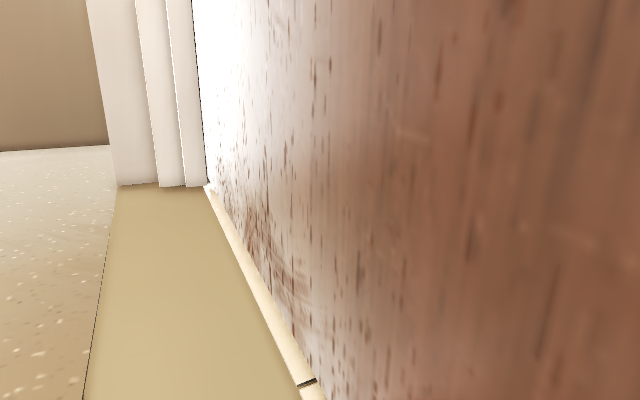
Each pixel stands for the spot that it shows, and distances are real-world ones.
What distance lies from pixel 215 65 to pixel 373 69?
1.007 ft

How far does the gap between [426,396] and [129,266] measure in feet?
1.013

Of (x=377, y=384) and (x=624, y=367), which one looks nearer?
(x=624, y=367)

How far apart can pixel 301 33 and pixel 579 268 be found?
5.76 inches

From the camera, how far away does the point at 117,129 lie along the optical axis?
538 millimetres

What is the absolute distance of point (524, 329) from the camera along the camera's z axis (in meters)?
0.084

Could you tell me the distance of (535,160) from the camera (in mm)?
76

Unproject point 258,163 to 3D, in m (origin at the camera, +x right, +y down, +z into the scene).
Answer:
(-0.042, -0.025, 0.281)

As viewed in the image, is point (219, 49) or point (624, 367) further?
point (219, 49)

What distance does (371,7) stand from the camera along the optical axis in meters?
0.123

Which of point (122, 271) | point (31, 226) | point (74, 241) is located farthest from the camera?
point (31, 226)

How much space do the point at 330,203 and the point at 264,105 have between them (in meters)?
0.104

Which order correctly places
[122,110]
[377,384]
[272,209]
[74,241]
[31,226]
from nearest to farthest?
[377,384]
[272,209]
[74,241]
[31,226]
[122,110]

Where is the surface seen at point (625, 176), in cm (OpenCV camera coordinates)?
(4.7, -0.4, 6.2)

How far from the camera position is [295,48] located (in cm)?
18.7

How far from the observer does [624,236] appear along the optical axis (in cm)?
6.3

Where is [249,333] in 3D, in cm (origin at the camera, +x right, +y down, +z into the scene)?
(-4.7, 9.0, 27.4)

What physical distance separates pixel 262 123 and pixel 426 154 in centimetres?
16.8

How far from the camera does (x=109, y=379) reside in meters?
0.234

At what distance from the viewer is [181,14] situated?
1.598ft

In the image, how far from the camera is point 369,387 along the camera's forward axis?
0.517ft

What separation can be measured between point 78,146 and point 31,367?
28.52 inches
